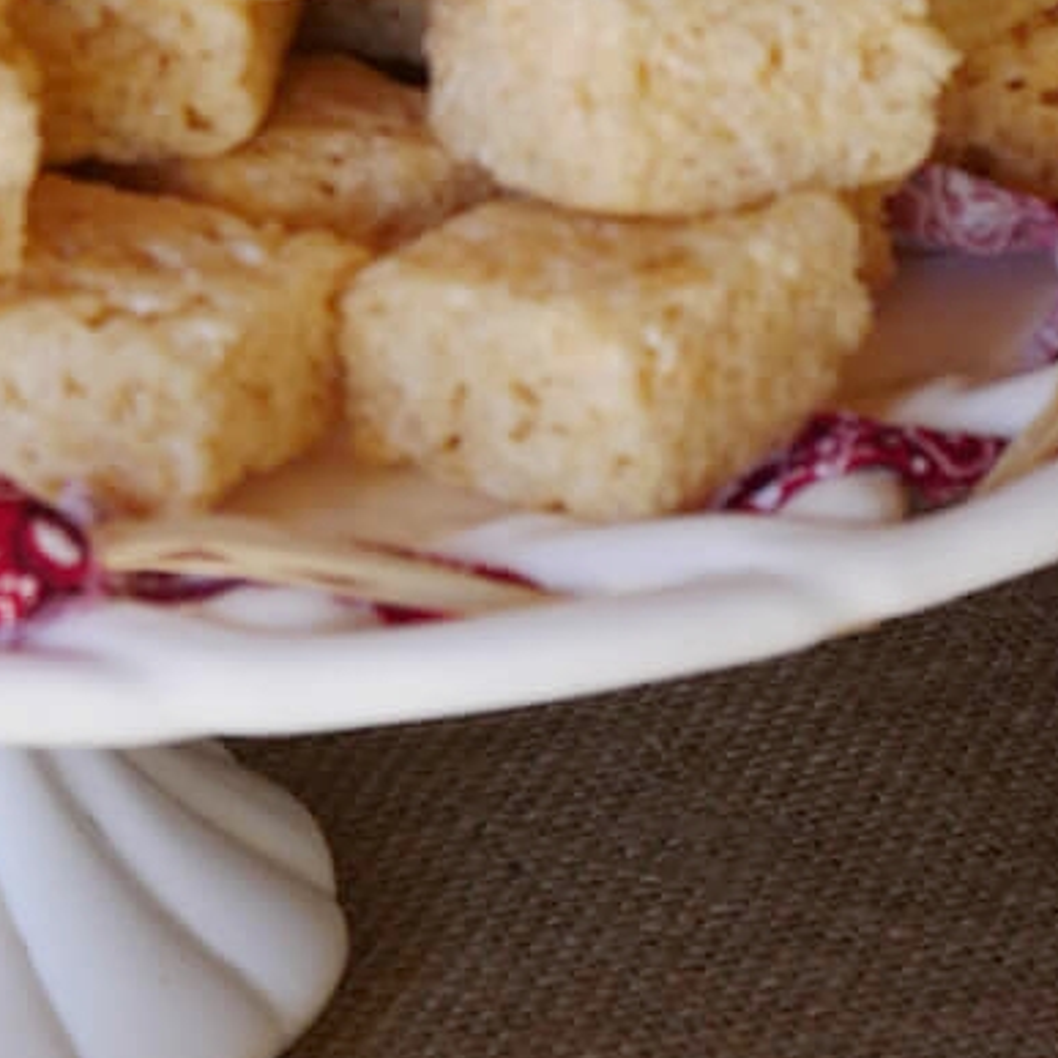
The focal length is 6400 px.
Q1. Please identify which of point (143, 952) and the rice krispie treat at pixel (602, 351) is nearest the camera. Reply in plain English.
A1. In the comparison between point (143, 952) and the rice krispie treat at pixel (602, 351), the closer to the camera is the rice krispie treat at pixel (602, 351).

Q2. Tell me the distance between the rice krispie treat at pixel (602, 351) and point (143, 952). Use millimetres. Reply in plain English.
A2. The Euclidean distance from the rice krispie treat at pixel (602, 351) to point (143, 952) measures 141 mm.

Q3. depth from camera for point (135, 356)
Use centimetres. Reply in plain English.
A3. Point (135, 356) sits 69.0 cm from the camera.

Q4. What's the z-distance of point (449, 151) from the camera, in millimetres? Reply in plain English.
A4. From the viewpoint of this photo, point (449, 151) is 736 mm away.

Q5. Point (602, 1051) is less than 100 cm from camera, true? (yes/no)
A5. Yes

